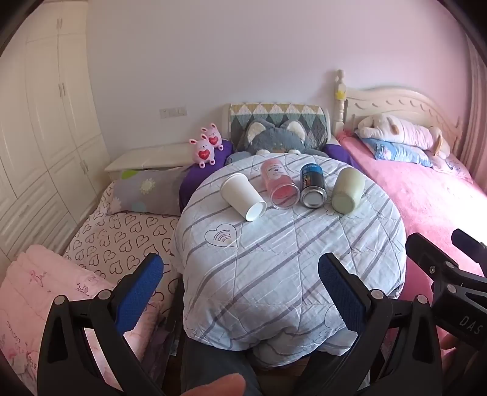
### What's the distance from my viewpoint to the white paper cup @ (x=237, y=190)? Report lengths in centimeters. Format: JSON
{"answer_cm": 38.9}

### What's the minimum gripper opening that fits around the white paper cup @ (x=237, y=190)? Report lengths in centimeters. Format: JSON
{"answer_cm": 5.9}

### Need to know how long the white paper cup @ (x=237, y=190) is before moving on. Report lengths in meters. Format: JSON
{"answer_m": 0.106}

